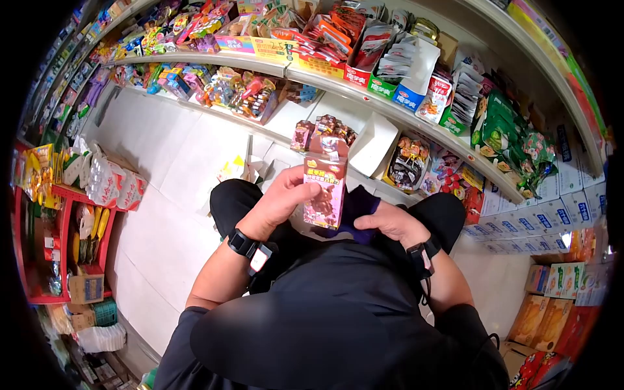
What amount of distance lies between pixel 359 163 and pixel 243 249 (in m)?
0.634

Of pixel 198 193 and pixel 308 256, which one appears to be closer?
pixel 308 256

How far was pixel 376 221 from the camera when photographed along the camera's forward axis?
1.164ft

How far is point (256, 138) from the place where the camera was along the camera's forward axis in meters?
1.059

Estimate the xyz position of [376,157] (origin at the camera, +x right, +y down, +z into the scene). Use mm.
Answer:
(242, -166, 775)

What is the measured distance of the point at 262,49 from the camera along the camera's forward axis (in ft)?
1.514

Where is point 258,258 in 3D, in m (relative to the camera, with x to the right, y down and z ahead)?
(-0.097, 0.100, 0.315)

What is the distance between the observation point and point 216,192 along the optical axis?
0.476 metres

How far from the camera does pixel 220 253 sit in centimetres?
31.8

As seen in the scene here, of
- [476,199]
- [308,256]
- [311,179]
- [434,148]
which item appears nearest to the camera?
[311,179]

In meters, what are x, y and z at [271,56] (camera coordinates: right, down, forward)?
(-0.133, -0.421, 0.474)

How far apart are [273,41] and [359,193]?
0.469m

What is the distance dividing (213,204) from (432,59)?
2.360ft

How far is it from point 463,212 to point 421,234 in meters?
0.258

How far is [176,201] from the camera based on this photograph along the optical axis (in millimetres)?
955

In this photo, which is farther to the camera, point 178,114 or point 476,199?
point 178,114

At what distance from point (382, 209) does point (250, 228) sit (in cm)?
24.7

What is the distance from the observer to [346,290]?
27.5 cm

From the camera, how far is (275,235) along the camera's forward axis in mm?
478

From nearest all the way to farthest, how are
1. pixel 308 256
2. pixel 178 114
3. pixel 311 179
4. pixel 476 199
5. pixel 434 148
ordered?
1. pixel 311 179
2. pixel 308 256
3. pixel 476 199
4. pixel 434 148
5. pixel 178 114

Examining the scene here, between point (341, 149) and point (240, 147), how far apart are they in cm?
85.4

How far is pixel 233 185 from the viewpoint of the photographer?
0.470m

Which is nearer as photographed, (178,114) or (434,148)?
(434,148)
